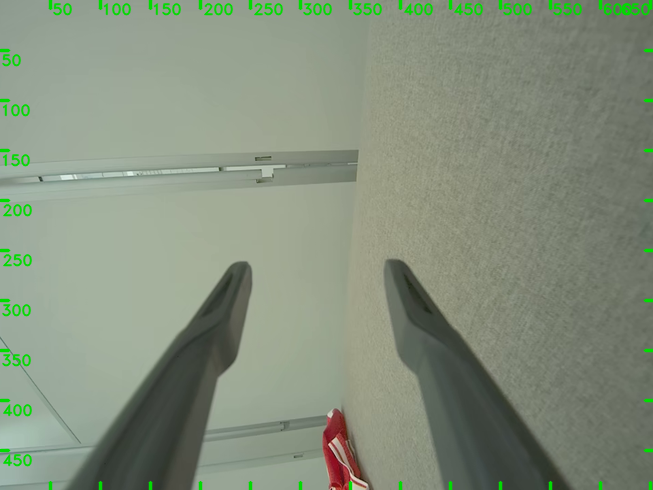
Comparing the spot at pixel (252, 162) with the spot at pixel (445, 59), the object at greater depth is the spot at pixel (252, 162).
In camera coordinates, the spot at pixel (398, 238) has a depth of 29.2cm.
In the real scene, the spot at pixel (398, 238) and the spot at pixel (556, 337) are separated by 16.0cm, point to point.
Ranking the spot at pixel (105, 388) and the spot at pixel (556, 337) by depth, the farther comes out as the spot at pixel (105, 388).
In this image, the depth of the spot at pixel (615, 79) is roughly 11.2cm.
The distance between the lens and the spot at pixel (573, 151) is 12.8cm.
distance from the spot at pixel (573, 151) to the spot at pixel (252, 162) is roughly 66.0cm
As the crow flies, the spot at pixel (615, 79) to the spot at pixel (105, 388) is 127.4cm.
